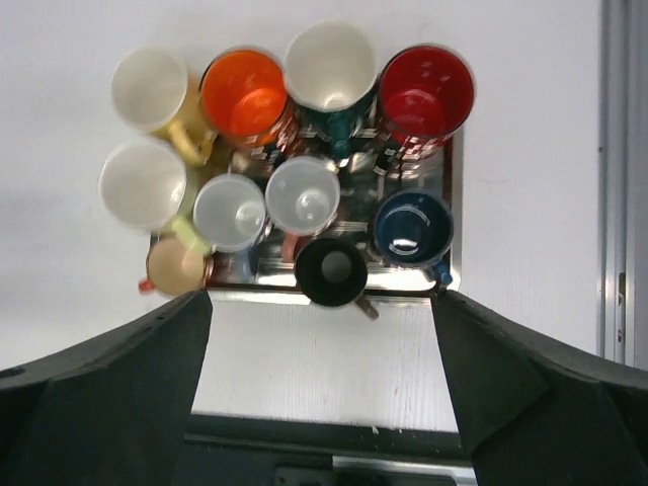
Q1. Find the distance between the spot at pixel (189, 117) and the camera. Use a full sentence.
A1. Seen from the camera, the spot at pixel (189, 117) lies at a depth of 37.5 centimeters.

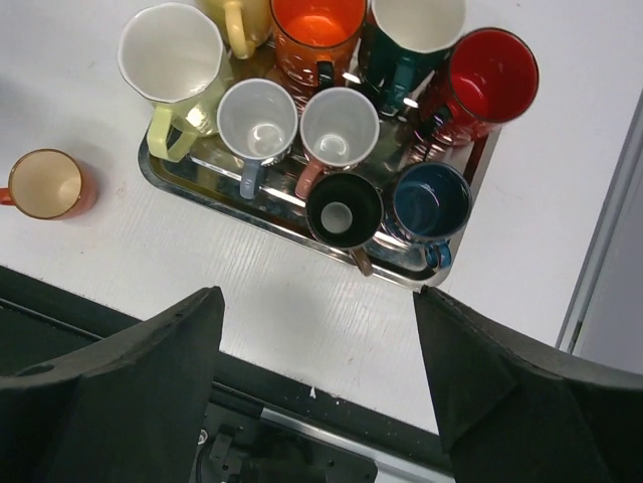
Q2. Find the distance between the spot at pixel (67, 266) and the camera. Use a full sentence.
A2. Seen from the camera, the spot at pixel (67, 266) lies at a depth of 39.5 centimeters.

